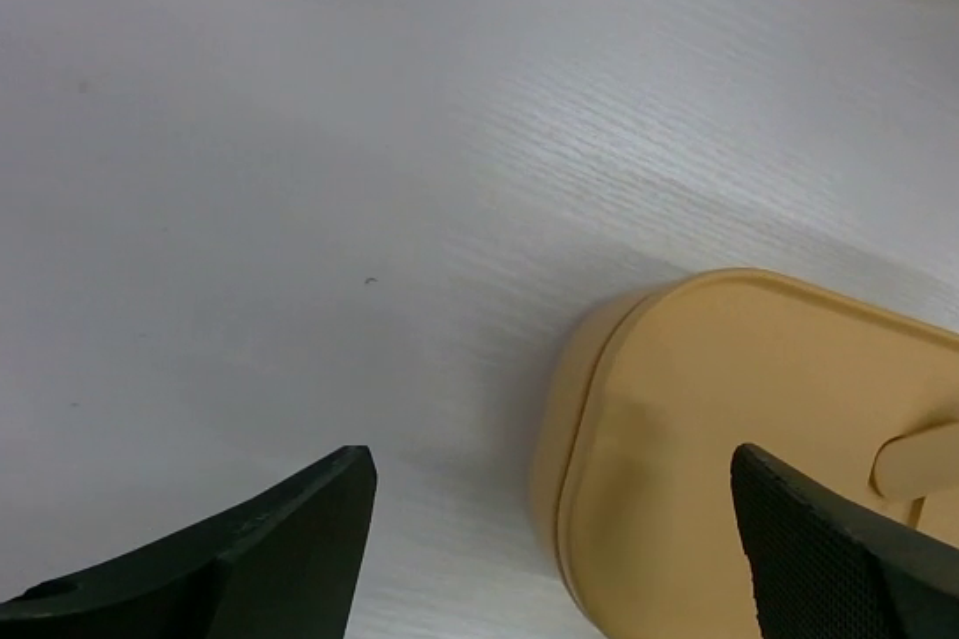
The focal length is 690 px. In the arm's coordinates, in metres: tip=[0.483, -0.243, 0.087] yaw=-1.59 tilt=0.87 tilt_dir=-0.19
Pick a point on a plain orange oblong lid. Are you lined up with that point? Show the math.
Plain orange oblong lid: pixel (680, 374)
Going straight down, the gripper lands at: (510, 436)
Gap right in the picture ≈ 0.037 m
Gap up in the picture ≈ 0.019 m
Picture right, in the arm's axes = (cos(yaw), sin(yaw)) = (cos(-1.59), sin(-1.59)) = (-0.019, -1.000)
Picture up, in the arm's axes = (-sin(yaw), cos(yaw)) = (1.000, -0.019)
Move = gap right × picture right + gap up × picture up = 0.037 × (-0.019, -1.000) + 0.019 × (1.000, -0.019) = (0.018, -0.037) m
New position = tip + move = (0.483, -0.243) + (0.018, -0.037) = (0.501, -0.280) m
Length of the move = √(0.018² + (-0.037)²) = 0.041 m
Lined up (within 0.02 m)? 0.041 ≥ 0.02, so no
